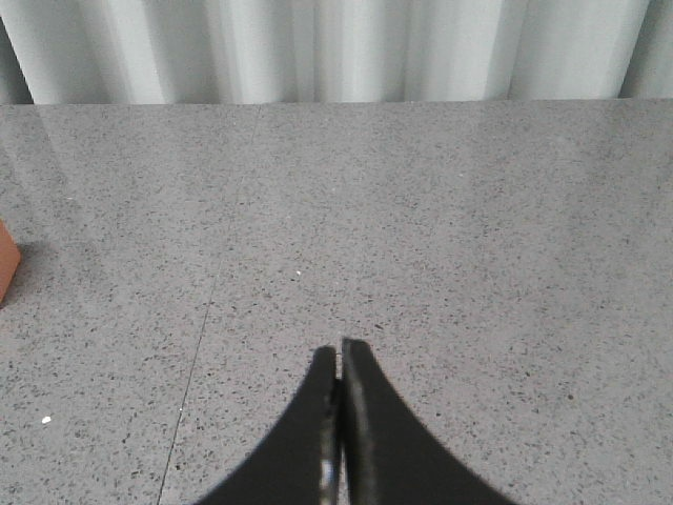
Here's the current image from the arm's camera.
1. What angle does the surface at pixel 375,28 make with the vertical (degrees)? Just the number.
1
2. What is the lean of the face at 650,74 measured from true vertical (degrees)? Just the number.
3
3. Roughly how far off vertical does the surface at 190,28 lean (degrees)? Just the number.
1
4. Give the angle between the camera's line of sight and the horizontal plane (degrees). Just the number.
41
